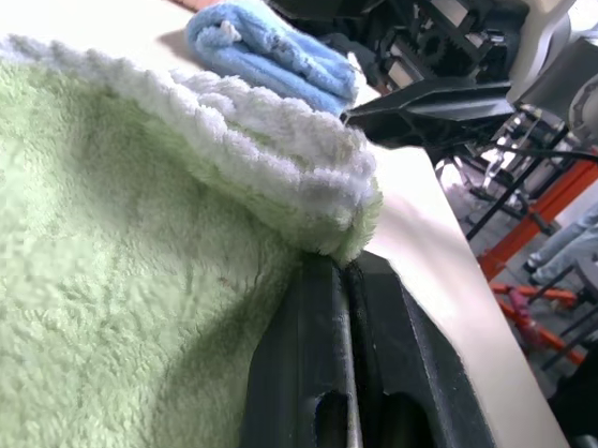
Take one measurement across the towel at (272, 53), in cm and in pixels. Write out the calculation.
Real span ~ 14.4 cm
Edges: (196, 15), (356, 95)
Span in pixels = sqrt((356 - 196)**2 + (95 - 15)**2) = 179 px
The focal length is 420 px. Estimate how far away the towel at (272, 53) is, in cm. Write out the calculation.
Depth = focal length * real span / span in pixels = 420 * 14.4 / 179 = 33.8 cm
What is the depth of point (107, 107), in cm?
8.9
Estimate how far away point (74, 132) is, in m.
0.087
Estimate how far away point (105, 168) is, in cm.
8.7
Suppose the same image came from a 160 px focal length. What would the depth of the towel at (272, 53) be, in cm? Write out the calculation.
Depth = focal length * real span / span in pixels = 160 * 14.4 / 179 = 12.9 cm
